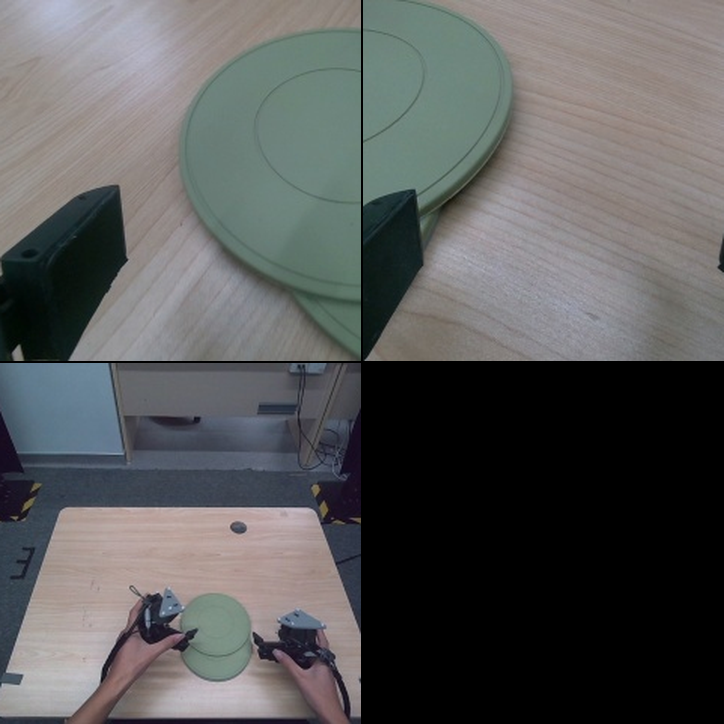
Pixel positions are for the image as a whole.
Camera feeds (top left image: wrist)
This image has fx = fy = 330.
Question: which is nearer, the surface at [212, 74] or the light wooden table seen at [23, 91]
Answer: The surface at [212, 74].

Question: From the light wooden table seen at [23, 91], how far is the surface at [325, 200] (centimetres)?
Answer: 20.5 centimeters.

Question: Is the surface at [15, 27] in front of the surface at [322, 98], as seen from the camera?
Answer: No.

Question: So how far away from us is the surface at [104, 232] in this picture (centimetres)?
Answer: 8.6 centimeters.

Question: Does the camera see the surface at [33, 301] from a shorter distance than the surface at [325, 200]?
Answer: Yes.

